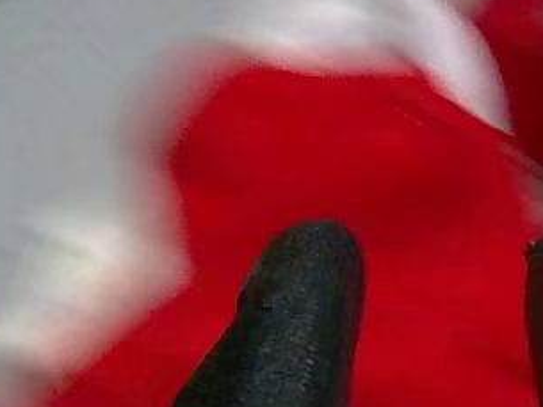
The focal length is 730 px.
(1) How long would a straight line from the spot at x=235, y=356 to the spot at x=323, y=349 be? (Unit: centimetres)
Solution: 0.8 centimetres
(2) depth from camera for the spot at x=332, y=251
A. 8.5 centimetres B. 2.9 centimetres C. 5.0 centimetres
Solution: A
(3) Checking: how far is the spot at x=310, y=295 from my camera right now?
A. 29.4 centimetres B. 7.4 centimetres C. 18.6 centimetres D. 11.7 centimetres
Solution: B
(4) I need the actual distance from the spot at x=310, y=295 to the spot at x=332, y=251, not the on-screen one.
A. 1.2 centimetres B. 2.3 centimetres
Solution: A
